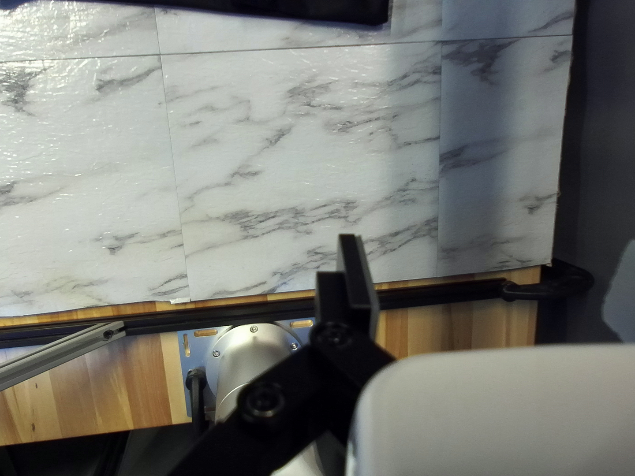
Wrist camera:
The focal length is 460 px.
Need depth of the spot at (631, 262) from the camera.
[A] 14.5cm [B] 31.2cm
[A]
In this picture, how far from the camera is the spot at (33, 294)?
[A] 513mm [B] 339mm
[A]
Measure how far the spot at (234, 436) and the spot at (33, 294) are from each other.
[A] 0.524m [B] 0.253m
[A]
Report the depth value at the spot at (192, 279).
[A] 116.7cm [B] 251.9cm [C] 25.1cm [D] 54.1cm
[D]
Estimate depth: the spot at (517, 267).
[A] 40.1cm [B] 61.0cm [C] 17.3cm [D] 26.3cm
[B]
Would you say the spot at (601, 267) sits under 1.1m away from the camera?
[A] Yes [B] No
[A]
